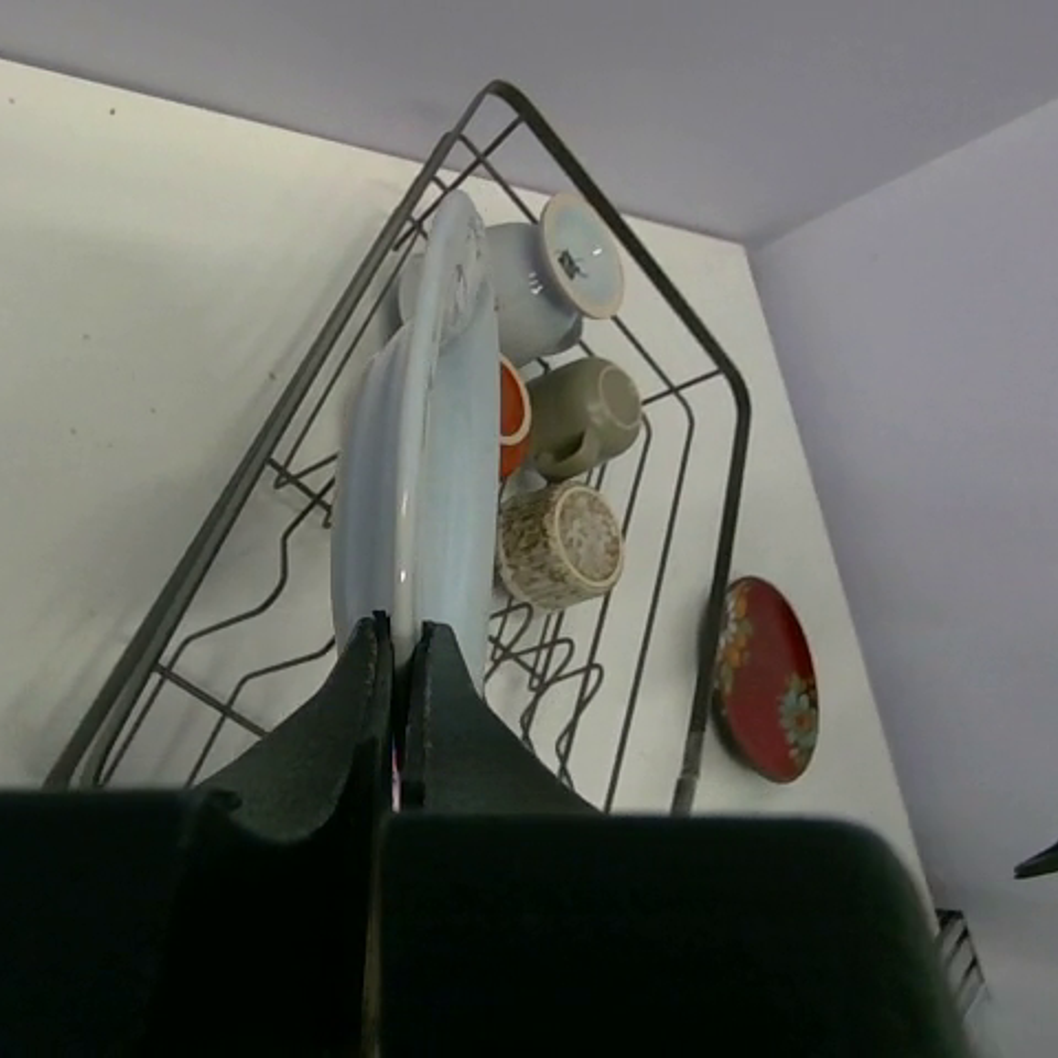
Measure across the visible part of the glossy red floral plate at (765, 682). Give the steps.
True span ≈ 15.7 cm
Edge pixels: (767, 583), (767, 779)
Apparent span = 779 - 583 = 196 px
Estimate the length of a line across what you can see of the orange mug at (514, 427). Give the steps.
True span ≈ 5.0 cm
Edge pixels: (513, 470), (516, 371)
Apparent span = sqrt((516 - 513)^2 + (470 - 371)^2) = 99 px
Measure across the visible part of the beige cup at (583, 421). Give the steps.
True span ≈ 6.1 cm
Edge pixels: (565, 367), (597, 463)
Apparent span = sqrt((597 - 565)^2 + (463 - 367)^2) = 101 px
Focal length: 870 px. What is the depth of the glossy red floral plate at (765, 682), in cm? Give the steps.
Distance = focal length * true span / apparent span = 870 * 15.7 / 196 = 69.7 cm
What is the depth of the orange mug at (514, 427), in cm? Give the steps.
Distance = focal length * true span / apparent span = 870 * 5.0 / 99 = 43.9 cm
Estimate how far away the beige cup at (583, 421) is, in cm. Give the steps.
Distance = focal length * true span / apparent span = 870 * 6.1 / 101 = 52.5 cm
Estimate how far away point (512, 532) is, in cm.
47.0
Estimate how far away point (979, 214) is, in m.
0.763
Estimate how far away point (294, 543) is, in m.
0.417
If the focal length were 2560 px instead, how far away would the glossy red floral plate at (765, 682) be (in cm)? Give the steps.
Distance = focal length * true span / apparent span = 2560 * 15.7 / 196 = 205.1 cm
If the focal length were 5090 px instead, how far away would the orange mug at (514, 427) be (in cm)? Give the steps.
Distance = focal length * true span / apparent span = 5090 * 5.0 / 99 = 257.1 cm
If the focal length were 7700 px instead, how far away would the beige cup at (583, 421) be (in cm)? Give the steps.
Distance = focal length * true span / apparent span = 7700 * 6.1 / 101 = 465.0 cm
